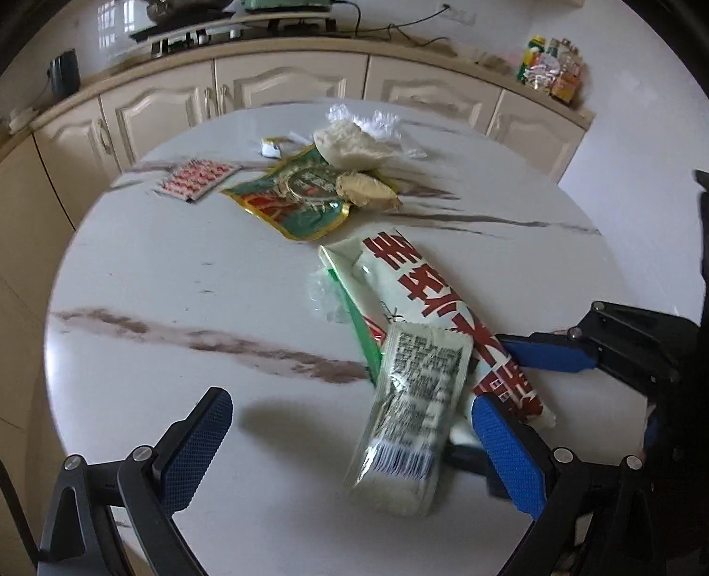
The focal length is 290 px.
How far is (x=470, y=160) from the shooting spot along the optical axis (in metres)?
0.31

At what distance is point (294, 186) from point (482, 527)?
0.805 ft

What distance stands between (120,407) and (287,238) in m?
0.14

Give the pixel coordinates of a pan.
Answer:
(186, 3)

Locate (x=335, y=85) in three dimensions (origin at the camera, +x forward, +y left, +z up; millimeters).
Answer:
(648, 48, 536)

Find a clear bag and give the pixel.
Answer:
(374, 121)

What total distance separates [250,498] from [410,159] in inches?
12.11

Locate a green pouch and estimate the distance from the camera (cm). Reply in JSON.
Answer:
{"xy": [293, 201], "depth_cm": 20.2}

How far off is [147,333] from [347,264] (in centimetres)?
12.0

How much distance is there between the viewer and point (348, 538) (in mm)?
89

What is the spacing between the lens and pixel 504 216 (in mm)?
244

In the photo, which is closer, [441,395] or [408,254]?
[441,395]

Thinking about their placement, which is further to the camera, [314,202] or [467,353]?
[314,202]

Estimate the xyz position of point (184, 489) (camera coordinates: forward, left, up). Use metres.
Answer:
(0.061, 0.051, -0.058)

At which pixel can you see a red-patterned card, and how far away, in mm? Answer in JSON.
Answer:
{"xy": [195, 181], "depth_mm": 221}

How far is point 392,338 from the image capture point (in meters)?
0.13

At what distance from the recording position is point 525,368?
149 mm

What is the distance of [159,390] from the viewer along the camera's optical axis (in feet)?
0.38

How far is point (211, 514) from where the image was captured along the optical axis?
0.09 metres

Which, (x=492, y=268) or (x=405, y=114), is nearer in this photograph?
(x=492, y=268)

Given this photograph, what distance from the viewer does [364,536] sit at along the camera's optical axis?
9.0 cm

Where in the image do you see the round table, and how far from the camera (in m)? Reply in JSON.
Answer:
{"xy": [171, 280], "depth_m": 0.158}

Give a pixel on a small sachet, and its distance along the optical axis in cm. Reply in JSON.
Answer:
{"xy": [411, 416], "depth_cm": 11.0}
